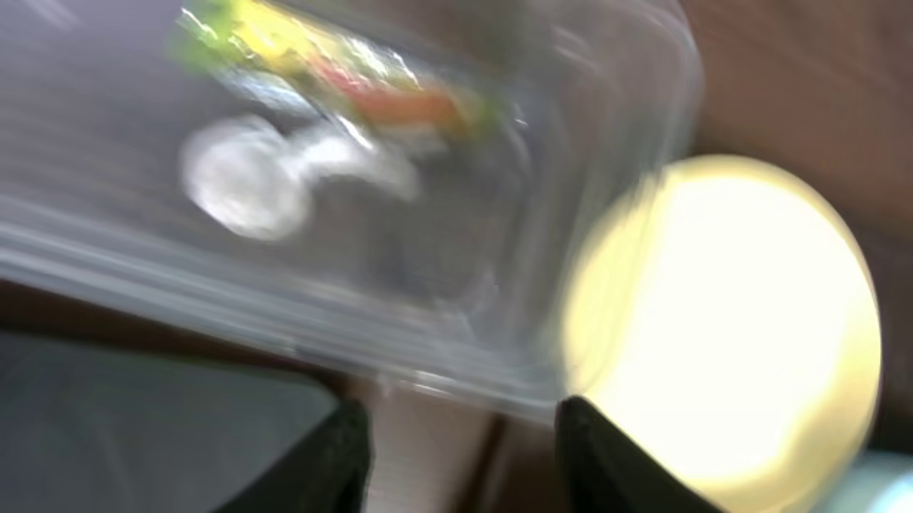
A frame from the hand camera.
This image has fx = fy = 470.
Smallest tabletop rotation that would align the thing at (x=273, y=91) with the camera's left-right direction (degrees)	20 degrees
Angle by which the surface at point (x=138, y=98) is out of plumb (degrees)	90 degrees
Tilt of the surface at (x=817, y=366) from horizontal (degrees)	24 degrees
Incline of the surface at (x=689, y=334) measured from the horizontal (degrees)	2 degrees
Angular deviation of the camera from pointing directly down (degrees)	10 degrees
